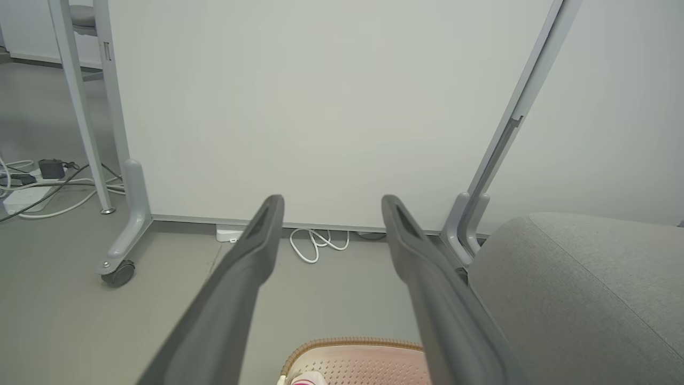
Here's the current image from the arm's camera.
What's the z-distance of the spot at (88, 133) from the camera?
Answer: 693 mm.
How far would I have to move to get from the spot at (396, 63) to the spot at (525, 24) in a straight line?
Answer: 331 mm.
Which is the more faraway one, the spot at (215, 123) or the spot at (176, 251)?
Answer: The spot at (176, 251).
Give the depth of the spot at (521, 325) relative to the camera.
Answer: 494 mm.
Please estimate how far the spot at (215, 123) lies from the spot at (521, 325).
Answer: 790 mm.
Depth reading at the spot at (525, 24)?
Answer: 610 mm.
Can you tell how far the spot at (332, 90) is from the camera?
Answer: 624 mm.
